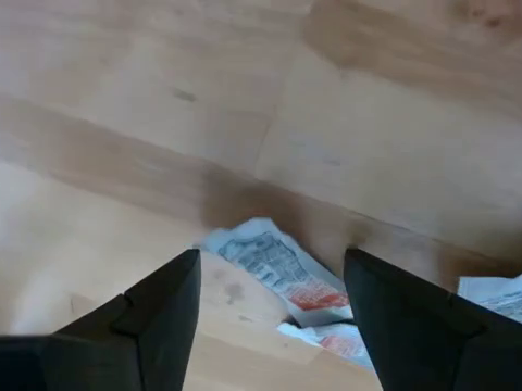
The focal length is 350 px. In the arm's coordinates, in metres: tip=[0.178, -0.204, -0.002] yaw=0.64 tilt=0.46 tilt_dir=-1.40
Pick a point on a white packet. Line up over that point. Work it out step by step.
White packet: pixel (271, 266)
Spot straight below the gripper: (272, 253)
Gap right in the image ~ 0.000 m
Gap up in the image ~ -0.006 m
Image right, in the arm's axes = (cos(yaw), sin(yaw)) = (cos(0.64), sin(0.64)) = (0.802, 0.597)
Image up, in the arm's axes = (-sin(yaw), cos(yaw)) = (-0.597, 0.802)
Move = gap right * image right + gap up * image up = 0.000 * (0.802, 0.597) + (-0.006) * (-0.597, 0.802) = (0.004, -0.005) m
Goal = tip + move = (0.178, -0.204) + (0.004, -0.005) = (0.182, -0.209) m
Distance to move = sqrt(0.004**2 + (-0.005)**2) = 0.006 m
Lined up before the move (within 0.02 m)? 0.006 < 0.02, so yes
